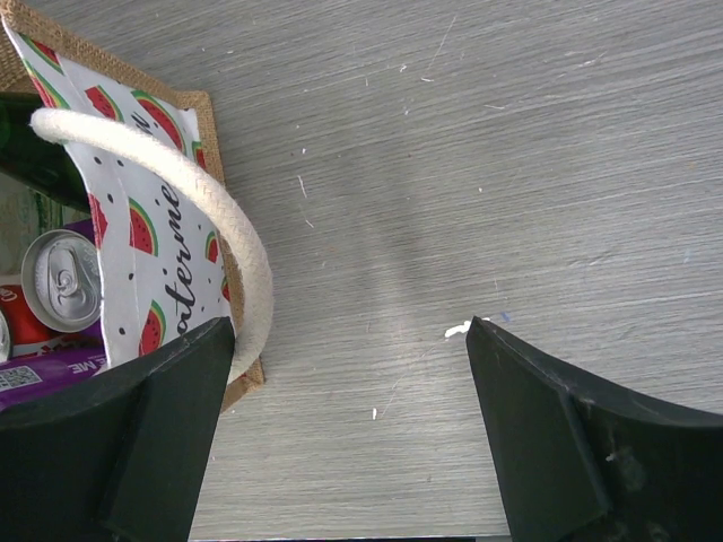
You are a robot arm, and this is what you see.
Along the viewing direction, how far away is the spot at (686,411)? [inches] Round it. ~3 in
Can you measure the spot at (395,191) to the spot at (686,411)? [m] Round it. ~0.25 m
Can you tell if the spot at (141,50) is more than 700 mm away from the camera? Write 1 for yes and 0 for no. 0
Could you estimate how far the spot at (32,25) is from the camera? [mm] ~193 mm
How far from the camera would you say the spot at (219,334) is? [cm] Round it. ~14 cm
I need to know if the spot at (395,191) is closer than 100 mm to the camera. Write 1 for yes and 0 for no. 0
